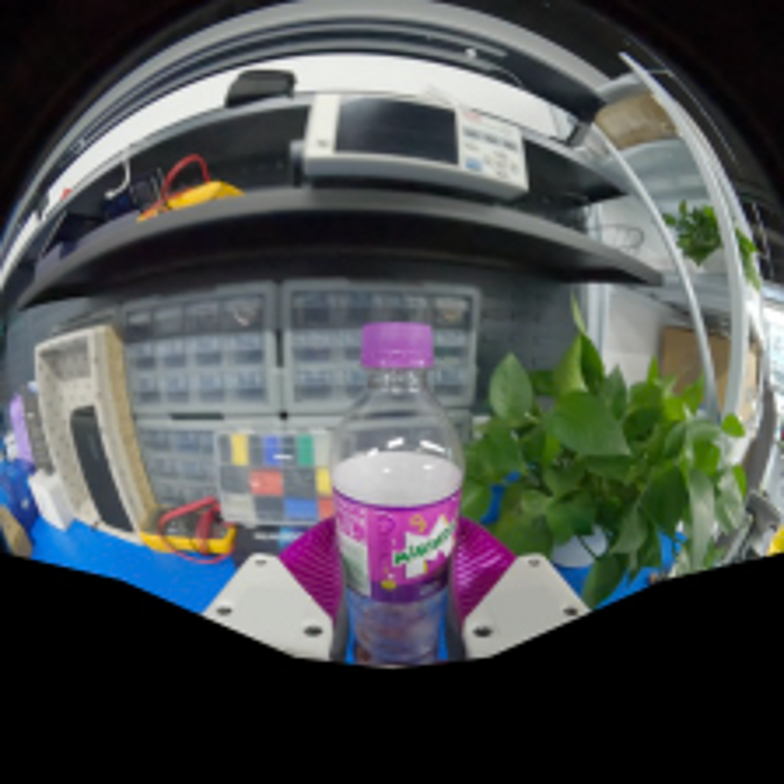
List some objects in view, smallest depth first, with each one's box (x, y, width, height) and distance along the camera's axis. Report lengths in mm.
1. plastic drawer cabinet: [122, 284, 158, 132]; 368 mm
2. color checker chart: [217, 430, 115, 95]; 370 mm
3. plastic drawer cabinet: [136, 416, 140, 92]; 398 mm
4. plastic drawer cabinet: [280, 280, 200, 133]; 406 mm
5. plastic drawer cabinet: [287, 410, 185, 42]; 463 mm

